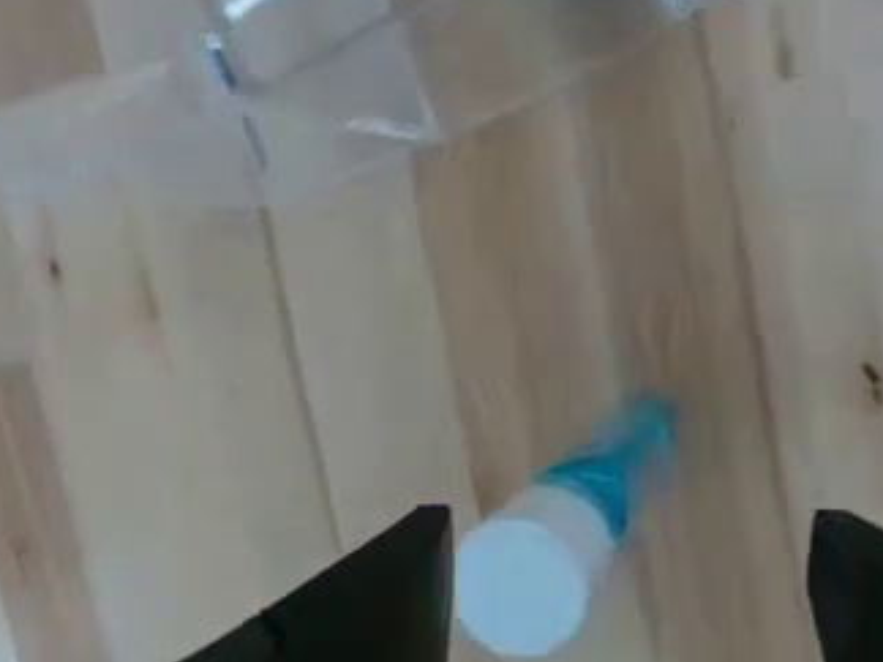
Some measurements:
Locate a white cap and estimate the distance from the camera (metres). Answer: (x=527, y=578), 0.134 m
